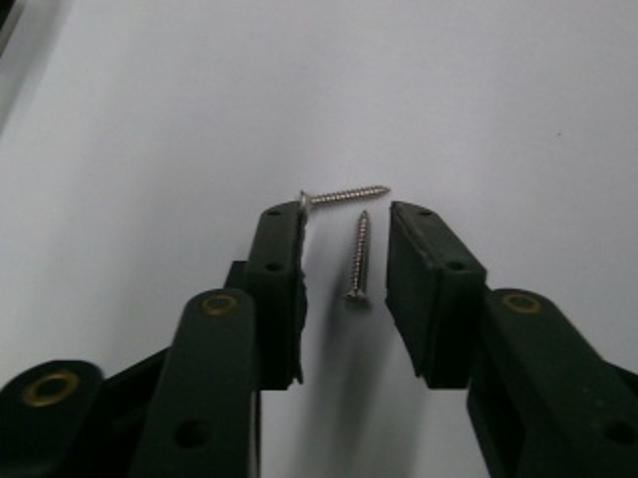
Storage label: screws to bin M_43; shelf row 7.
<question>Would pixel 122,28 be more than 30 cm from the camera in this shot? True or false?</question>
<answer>false</answer>
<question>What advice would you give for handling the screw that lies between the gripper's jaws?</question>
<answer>Close the jaws gently around its shaft and take care with the pointed tip.</answer>
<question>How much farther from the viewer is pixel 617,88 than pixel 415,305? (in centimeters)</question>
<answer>4.2</answer>
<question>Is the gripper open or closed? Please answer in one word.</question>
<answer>Open</answer>
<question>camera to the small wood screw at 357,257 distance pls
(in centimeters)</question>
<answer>11.4</answer>
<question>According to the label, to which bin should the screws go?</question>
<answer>Bin M_43</answer>
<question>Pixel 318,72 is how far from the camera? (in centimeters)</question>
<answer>12.6</answer>
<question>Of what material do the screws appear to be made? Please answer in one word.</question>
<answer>Metal</answer>
